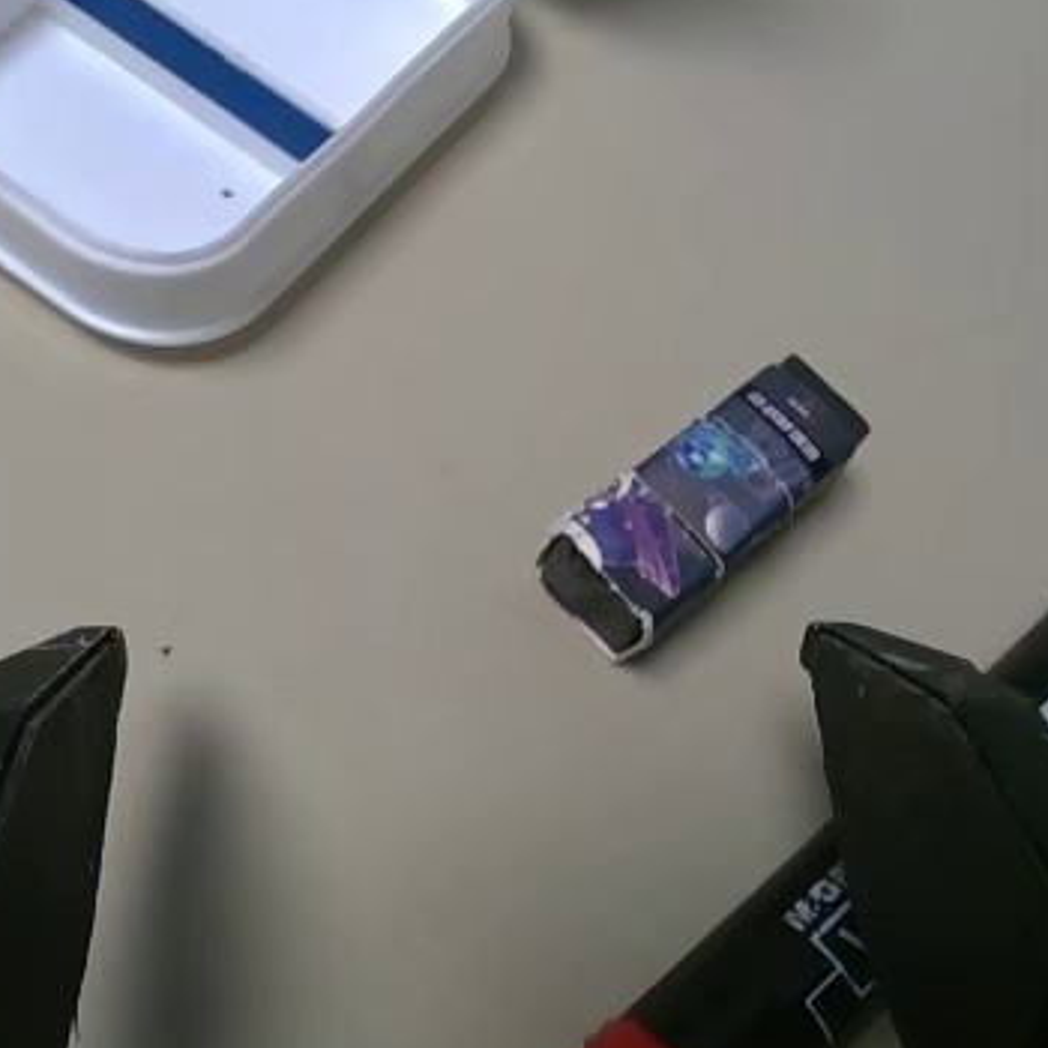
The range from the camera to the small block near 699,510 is 14.2 cm.
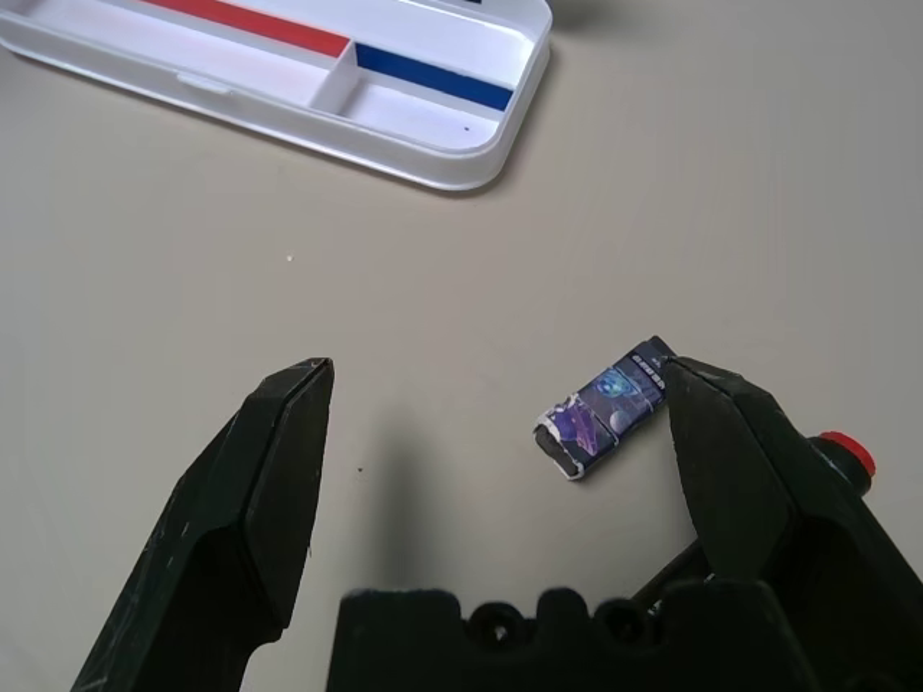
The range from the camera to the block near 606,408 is 14.7 cm.
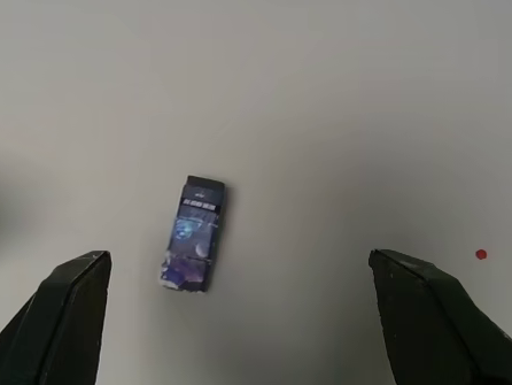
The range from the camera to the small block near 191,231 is 16.6 cm.
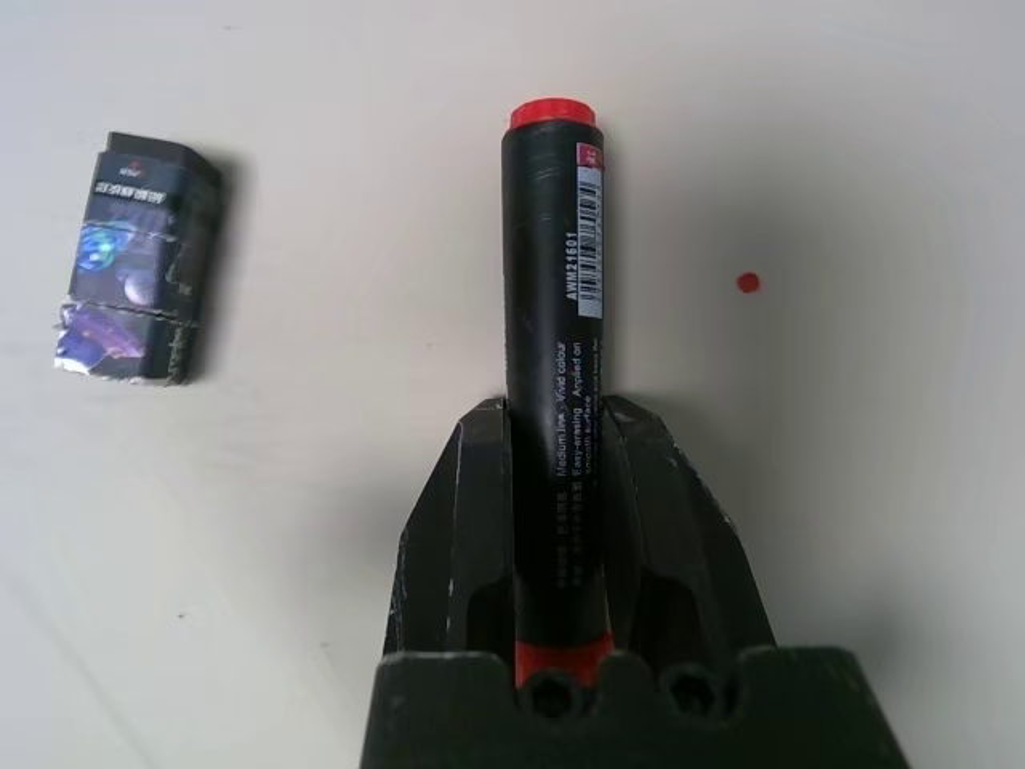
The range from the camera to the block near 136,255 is 10.7 cm.
